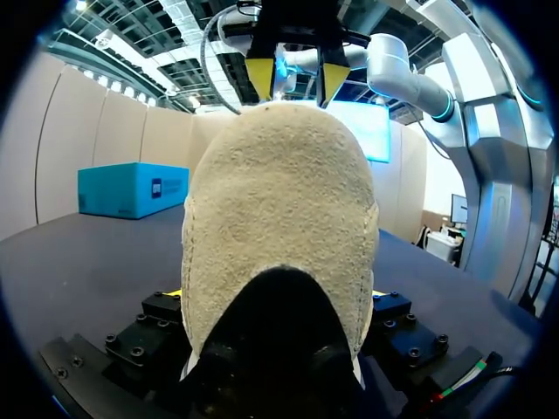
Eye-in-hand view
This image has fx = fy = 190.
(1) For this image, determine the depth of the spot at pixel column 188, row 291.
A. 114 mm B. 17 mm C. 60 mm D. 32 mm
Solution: C.
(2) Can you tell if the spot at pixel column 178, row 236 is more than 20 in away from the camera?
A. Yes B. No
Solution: B.
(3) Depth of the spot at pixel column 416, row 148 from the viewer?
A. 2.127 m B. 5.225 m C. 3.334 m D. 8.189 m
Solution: A.
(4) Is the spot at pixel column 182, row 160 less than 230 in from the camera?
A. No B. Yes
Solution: B.
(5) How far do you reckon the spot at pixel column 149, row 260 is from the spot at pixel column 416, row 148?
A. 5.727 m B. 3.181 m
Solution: B.
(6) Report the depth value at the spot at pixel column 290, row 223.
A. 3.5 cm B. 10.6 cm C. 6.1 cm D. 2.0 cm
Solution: C.
